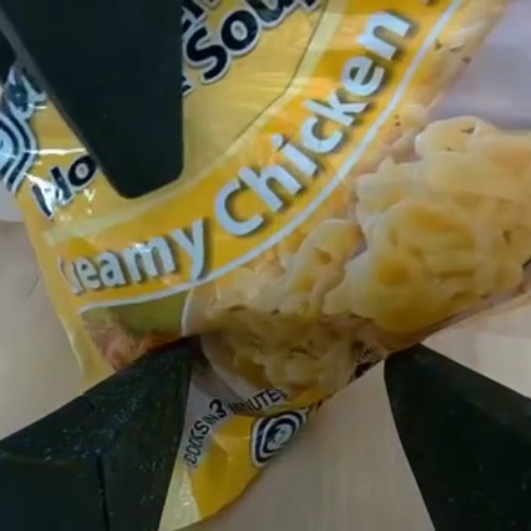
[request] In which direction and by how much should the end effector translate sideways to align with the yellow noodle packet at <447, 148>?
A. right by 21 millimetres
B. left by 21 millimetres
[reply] A
